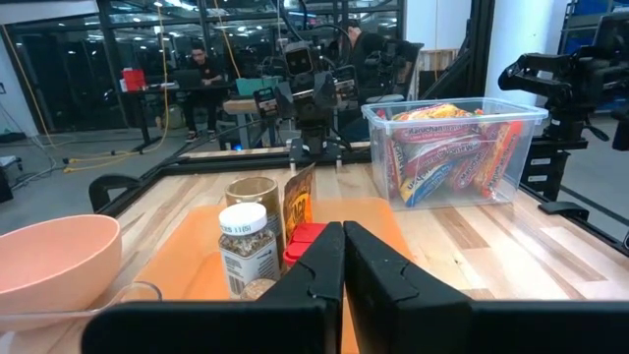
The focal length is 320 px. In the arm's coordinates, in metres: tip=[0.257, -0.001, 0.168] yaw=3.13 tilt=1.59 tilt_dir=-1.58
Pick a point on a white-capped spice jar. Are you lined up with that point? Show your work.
White-capped spice jar: at (246, 245)
Where the gripper would land if lowered vertically: below the image
Error right in the image: about -0.083 m
Error up in the image: about 0.161 m
Image right, in the arm's axes = (cos(yaw), sin(yaw)) = (cos(3.13), sin(3.13)) = (-1.000, 0.012)
Image up, in the arm's axes = (-sin(yaw), cos(yaw)) = (-0.012, -1.000)
Move = error right * image right + error up * image up = -0.083 * (-1.000, 0.012) + 0.161 * (-0.012, -1.000) = (0.081, -0.162) m
Target = tip + move = (0.257, -0.001) + (0.081, -0.162) = (0.338, -0.163) m
Length of the move = sqrt(0.081^2 + (-0.162)^2) = 0.181 m
Lined up (within 0.02 m)? 0.181 >= 0.02, so no
